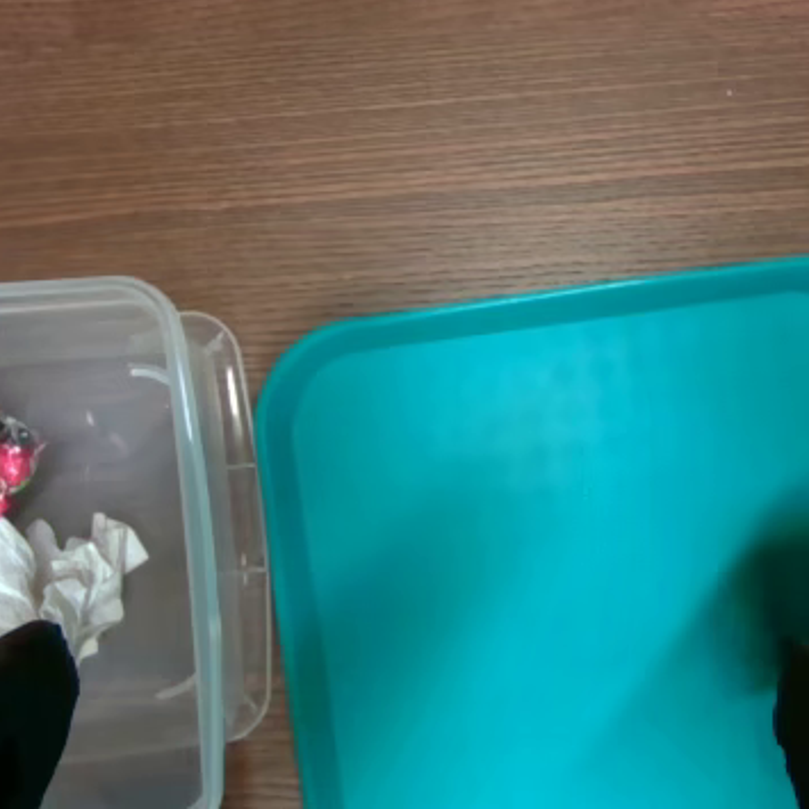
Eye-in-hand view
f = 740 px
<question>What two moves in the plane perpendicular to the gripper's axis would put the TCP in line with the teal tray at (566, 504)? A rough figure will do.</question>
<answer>Right 6 centimetres; down 12 centimetres.</answer>
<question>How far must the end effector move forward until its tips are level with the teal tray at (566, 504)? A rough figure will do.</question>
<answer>21 centimetres.</answer>
